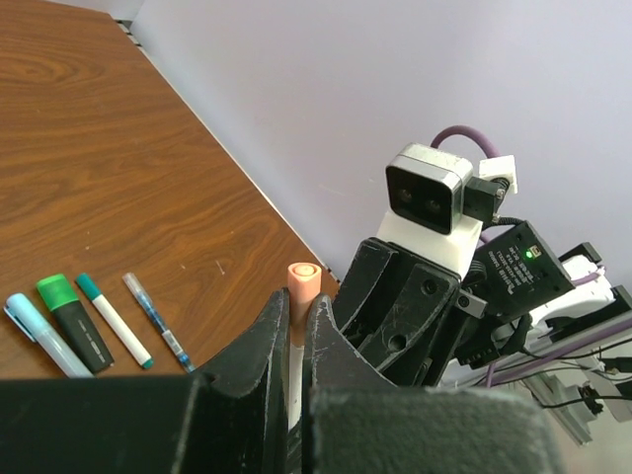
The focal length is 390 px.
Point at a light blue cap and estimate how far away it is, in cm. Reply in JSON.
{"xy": [21, 310], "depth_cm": 34.0}
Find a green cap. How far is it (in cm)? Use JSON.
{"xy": [55, 290], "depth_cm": 37.2}
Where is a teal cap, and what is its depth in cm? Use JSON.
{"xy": [86, 285], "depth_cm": 40.5}
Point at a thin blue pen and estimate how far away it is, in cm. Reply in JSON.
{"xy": [130, 278], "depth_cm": 44.7}
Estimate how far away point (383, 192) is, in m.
0.743
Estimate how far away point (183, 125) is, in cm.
70.2
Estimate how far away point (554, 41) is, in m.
0.572
